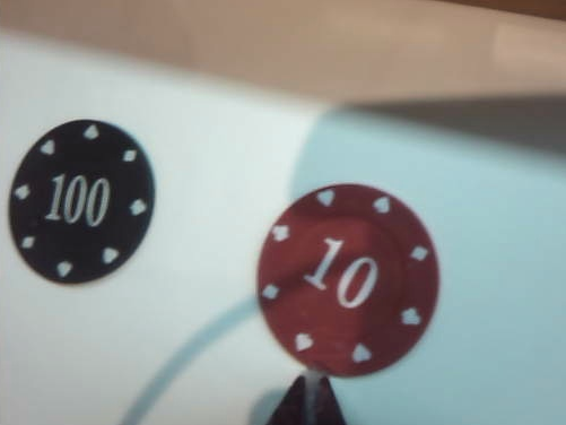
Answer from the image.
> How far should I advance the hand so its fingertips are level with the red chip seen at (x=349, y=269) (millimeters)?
18 mm
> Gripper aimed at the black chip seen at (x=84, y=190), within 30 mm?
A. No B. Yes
A. No
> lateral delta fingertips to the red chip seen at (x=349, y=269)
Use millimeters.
right: 6 mm
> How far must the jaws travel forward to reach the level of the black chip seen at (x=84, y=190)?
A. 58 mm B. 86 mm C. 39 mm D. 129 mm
C. 39 mm
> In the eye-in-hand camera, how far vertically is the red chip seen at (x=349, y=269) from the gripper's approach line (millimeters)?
up: 10 mm
